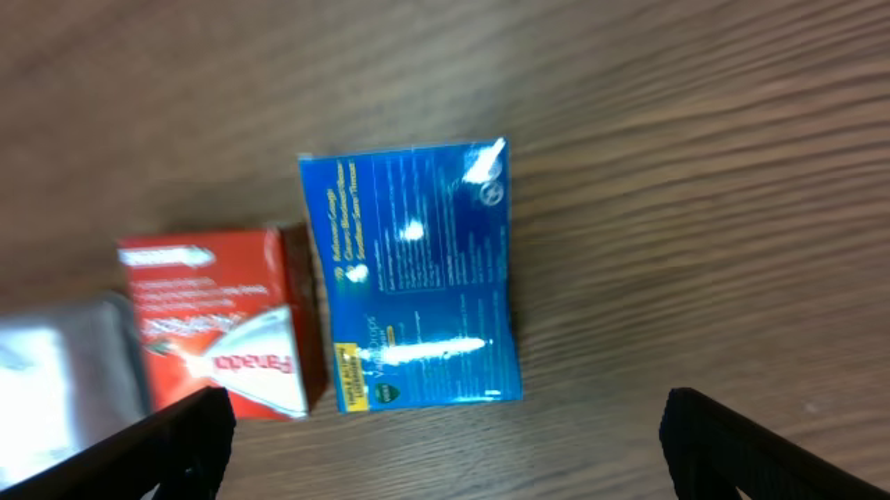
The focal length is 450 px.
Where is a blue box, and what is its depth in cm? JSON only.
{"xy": [409, 206], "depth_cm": 17.6}
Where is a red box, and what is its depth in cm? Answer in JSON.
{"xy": [220, 292], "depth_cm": 19.0}
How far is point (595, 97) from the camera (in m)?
0.19
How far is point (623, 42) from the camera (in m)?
0.19
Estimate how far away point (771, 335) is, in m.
0.21
